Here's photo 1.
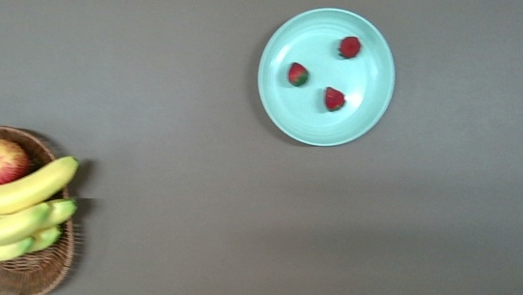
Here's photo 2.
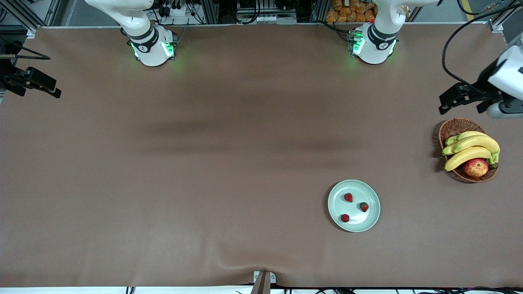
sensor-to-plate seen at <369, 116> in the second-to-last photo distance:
56 cm
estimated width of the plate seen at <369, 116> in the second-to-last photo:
20 cm
